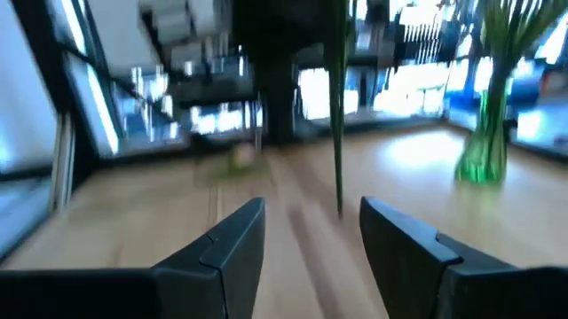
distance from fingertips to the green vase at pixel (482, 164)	0.384 m.
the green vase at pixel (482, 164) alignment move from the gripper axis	0.255 m right / 0.089 m down.
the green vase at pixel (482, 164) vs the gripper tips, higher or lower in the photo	Higher.
